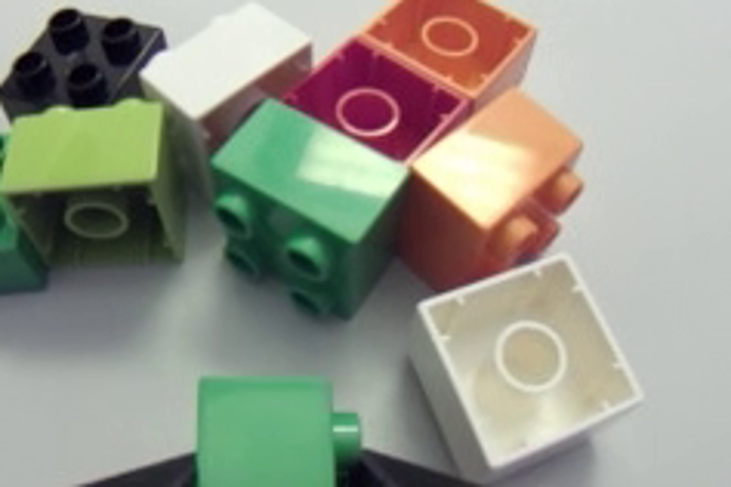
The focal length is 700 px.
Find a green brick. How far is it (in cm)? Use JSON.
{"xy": [266, 457], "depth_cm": 9.7}
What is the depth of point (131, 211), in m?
0.15
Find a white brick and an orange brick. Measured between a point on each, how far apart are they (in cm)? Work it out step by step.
White brick: at (522, 371), depth ≈ 11.5 cm
Orange brick: at (495, 186), depth ≈ 12.0 cm
Difference in the image plane ≈ 3.3 cm
Depth difference = 12.0 − 11.5 = 0.5 cm
Distance = √(difference in the image plane² + depth difference²) = √(3.3² + 0.5²) = 3.3 cm
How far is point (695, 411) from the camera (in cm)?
12.9
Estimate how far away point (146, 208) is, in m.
0.15
